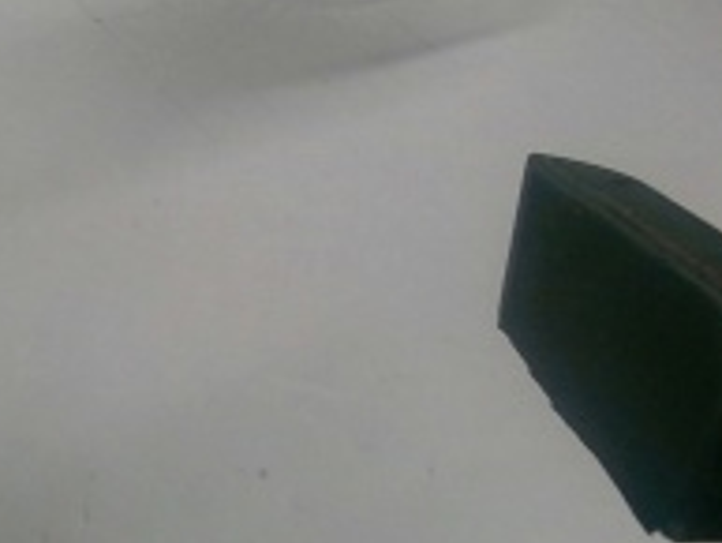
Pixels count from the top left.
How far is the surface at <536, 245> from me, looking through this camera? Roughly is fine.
That's 11 centimeters.

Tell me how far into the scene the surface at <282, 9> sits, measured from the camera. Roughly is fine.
Somewhere near 32 centimeters.

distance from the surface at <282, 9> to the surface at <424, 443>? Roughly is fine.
approx 19 centimeters

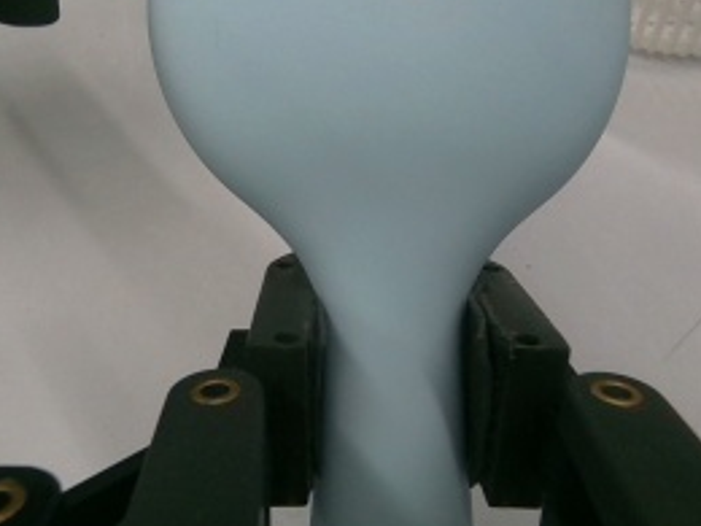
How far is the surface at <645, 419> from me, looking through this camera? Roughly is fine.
That's 7 centimeters.

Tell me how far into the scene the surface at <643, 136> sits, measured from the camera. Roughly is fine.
Somewhere near 23 centimeters.

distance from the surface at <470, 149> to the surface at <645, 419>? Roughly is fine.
approx 4 centimeters

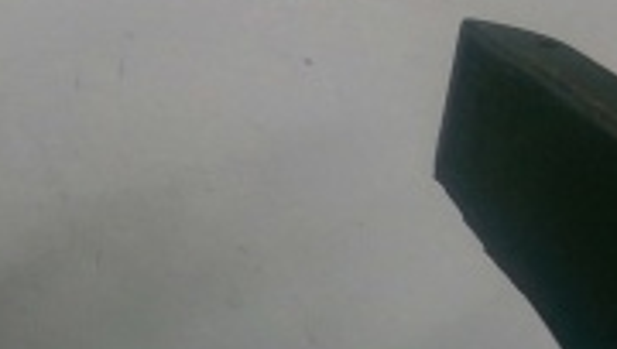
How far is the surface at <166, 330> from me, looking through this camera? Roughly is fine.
That's 12 centimeters.

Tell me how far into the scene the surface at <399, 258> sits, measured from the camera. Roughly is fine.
Somewhere near 15 centimeters.

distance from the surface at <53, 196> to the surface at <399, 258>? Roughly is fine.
approx 6 centimeters

